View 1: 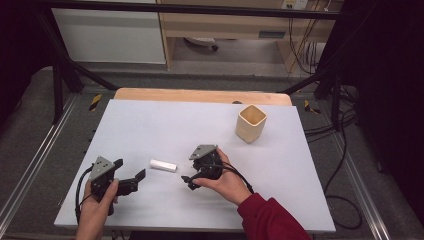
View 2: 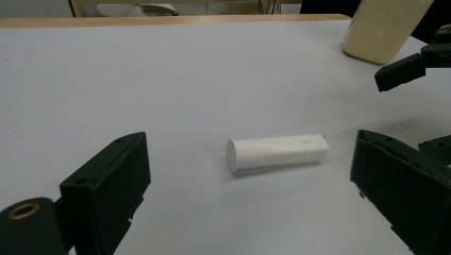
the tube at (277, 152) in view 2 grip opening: 24 mm
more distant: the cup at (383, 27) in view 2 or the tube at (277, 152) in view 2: The cup
